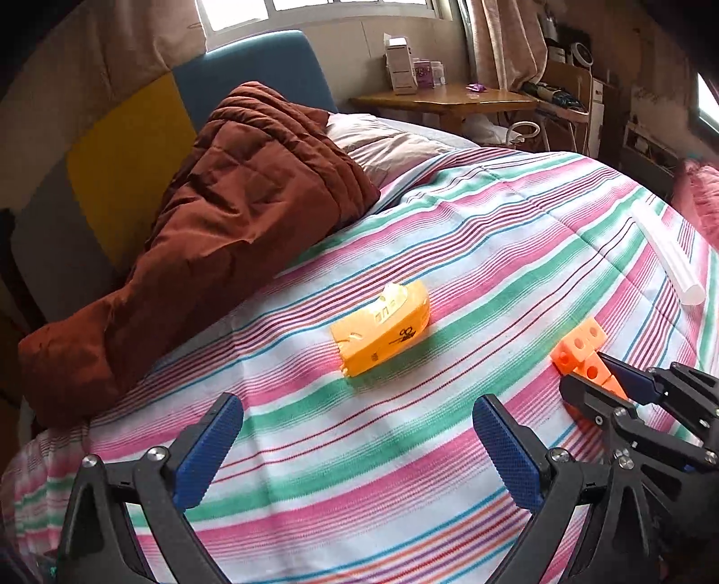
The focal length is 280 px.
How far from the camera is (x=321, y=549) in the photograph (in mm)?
104

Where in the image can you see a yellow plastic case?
(382,333)

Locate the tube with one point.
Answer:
(670, 256)

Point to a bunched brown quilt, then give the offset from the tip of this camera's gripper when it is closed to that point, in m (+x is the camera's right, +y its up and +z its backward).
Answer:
[202,234], offset (-0.131, 0.103, -0.073)

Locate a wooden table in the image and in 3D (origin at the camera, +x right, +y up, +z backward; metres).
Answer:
(450, 101), at (0.252, 0.572, -0.550)

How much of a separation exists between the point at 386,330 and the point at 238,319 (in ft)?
0.426

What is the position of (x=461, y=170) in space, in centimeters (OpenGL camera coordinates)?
(13.2, 18.0, -29.7)

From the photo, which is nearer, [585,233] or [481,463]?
[481,463]

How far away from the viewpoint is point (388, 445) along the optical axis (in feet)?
0.450

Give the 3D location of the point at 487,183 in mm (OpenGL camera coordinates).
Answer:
(155, 155, -274)

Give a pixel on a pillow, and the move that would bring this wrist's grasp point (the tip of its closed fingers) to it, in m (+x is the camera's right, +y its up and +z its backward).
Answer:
(382,144), offset (0.038, 0.284, -0.219)

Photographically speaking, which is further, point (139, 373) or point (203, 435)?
point (139, 373)

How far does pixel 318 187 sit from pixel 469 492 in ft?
0.871

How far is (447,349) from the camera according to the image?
0.548 ft

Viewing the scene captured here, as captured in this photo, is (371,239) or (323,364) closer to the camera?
(323,364)

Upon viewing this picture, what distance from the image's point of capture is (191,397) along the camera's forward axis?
0.177 metres

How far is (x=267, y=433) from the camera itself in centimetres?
15.1

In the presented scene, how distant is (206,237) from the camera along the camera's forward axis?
201 millimetres

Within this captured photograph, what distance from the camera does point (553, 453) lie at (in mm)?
63

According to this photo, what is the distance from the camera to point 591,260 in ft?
0.601

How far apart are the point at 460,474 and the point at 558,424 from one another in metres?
0.066

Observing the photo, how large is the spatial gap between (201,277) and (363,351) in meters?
0.141
